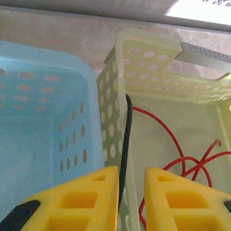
offset from gripper axis to the blue basket at x=20, y=77 (cm; positive means right and up): -7, 2
